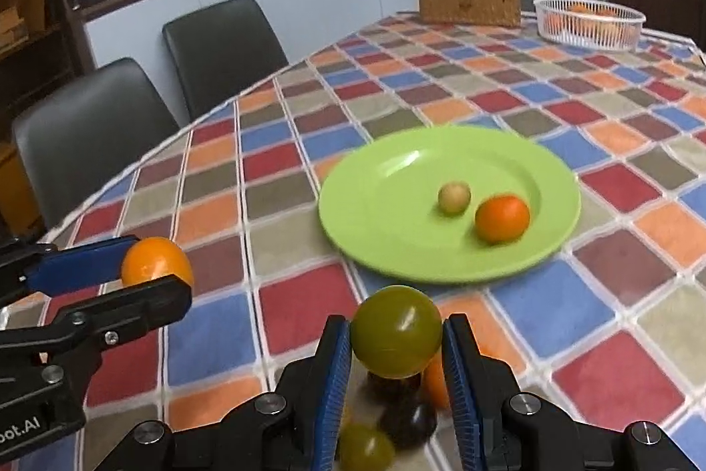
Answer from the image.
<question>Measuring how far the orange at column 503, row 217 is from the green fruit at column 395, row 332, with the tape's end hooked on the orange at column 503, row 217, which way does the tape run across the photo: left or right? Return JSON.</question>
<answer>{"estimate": "left"}</answer>
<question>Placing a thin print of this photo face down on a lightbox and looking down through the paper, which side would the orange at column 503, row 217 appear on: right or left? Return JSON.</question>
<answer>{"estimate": "left"}</answer>
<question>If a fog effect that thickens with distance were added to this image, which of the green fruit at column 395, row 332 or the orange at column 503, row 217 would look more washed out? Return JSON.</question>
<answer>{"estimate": "the orange"}</answer>
